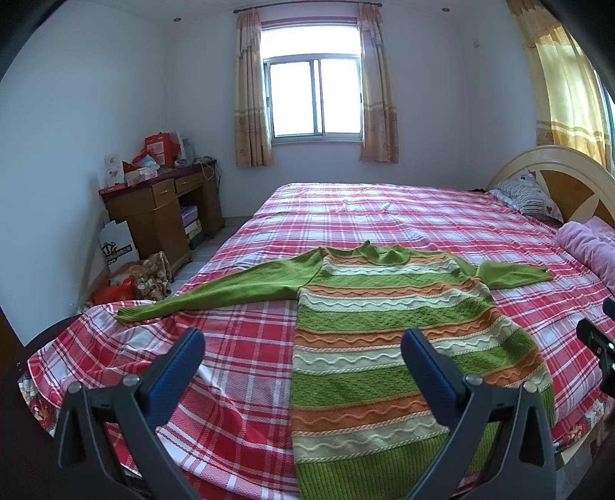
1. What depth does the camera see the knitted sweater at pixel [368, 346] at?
About 32 cm
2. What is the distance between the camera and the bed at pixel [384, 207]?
About 94 cm
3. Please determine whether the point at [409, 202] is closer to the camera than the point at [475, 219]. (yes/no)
No
